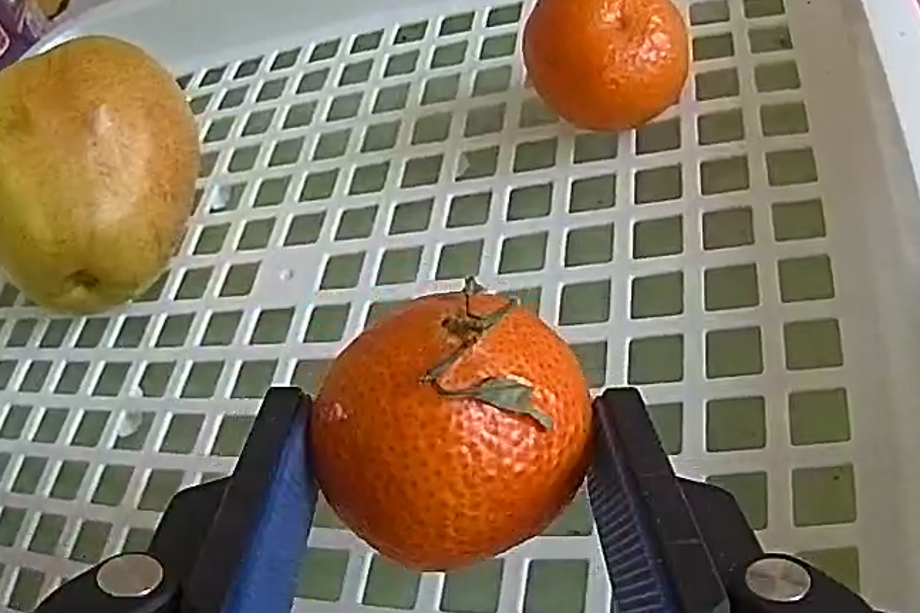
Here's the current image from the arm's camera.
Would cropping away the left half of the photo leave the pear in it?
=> No.
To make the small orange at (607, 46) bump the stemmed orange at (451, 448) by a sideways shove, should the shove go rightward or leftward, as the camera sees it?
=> Leftward.
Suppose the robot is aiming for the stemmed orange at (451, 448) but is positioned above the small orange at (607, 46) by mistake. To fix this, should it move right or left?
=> Left.
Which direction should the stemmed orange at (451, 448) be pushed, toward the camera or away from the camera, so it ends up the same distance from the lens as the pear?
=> Away from the camera.
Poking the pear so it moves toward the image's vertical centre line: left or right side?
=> Left.
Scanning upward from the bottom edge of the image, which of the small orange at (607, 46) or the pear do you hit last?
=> The small orange.
